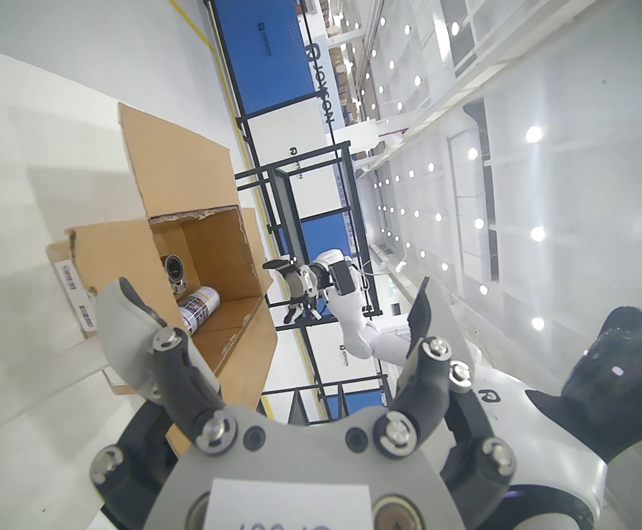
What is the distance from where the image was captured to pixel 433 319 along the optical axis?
9.6 centimetres

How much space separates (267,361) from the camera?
51.8 centimetres

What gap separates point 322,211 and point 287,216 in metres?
2.130

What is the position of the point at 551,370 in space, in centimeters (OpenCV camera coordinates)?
(435.0, 179.1, 392.4)

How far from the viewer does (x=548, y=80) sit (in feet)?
9.844

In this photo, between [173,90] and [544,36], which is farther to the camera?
[544,36]

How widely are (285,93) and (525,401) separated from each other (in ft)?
11.508

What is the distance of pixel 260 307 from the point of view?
22.04 inches

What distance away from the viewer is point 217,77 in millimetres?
2664

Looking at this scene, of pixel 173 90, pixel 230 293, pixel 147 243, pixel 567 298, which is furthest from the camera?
pixel 567 298

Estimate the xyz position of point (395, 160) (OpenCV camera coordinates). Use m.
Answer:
(2.375, -2.901, 6.334)

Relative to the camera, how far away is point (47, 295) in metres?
0.279

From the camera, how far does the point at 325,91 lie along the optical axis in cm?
281.6

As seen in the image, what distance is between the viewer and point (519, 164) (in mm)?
3728

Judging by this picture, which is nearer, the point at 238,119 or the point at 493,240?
the point at 238,119

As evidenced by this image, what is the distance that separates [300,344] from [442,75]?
16.922ft

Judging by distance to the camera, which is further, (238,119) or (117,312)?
(238,119)

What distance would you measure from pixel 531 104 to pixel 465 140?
1.203 metres

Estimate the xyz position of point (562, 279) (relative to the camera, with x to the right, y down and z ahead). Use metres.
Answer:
(4.045, 0.163, 3.538)

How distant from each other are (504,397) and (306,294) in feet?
1.340

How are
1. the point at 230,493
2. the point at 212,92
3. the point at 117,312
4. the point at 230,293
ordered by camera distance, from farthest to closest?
the point at 212,92 → the point at 230,293 → the point at 117,312 → the point at 230,493

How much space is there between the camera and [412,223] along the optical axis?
641.3 centimetres

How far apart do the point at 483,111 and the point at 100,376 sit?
19.304 ft
